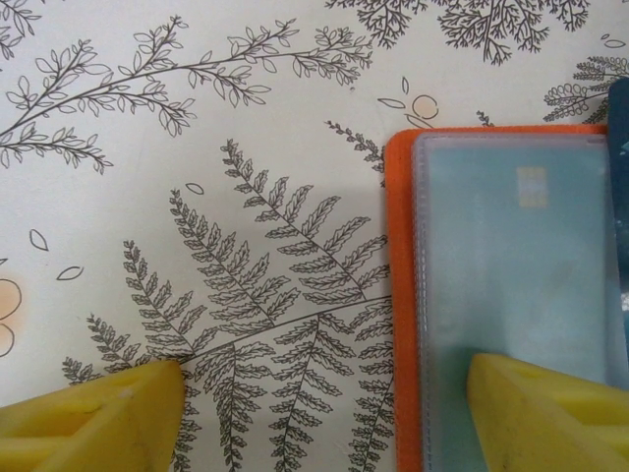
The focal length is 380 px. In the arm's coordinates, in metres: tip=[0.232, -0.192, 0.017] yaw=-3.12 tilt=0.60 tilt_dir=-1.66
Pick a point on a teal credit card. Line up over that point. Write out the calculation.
Teal credit card: pixel (516, 263)
Where the gripper would land: (323, 372)
Gap right in the picture ≈ 0.049 m
Gap up in the picture ≈ 0.027 m
Picture right, in the arm's axes = (cos(yaw), sin(yaw)) = (cos(-3.12), sin(-3.12)) = (-1.000, -0.022)
Picture up, in the arm's axes = (-sin(yaw), cos(yaw)) = (0.022, -1.000)
Move = gap right × picture right + gap up × picture up = 0.049 × (-1.000, -0.022) + 0.027 × (0.022, -1.000) = (-0.048, -0.028) m
New position = tip + move = (0.232, -0.192) + (-0.048, -0.028) = (0.184, -0.220) m
Distance to move = √((-0.048)² + (-0.028)²) = 0.056 m
Lined up already (within 0.02 m)? 0.056 ≥ 0.02, so no
